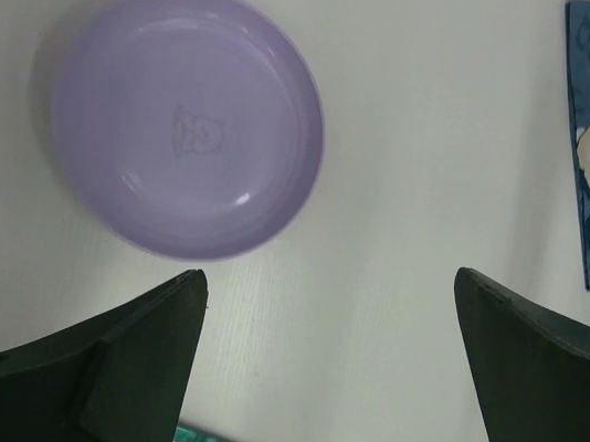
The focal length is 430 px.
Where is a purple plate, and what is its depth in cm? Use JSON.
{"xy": [189, 114], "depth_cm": 33.3}
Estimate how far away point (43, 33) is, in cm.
28.2
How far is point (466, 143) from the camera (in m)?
0.485
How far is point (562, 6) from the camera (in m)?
0.549
